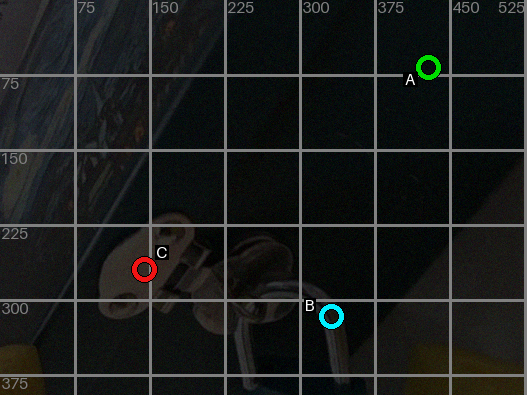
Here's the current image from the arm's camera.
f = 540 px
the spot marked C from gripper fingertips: 23 mm
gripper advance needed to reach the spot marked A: 18 mm
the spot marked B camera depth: 95 mm
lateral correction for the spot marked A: Right: 33 mm
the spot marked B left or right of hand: Right
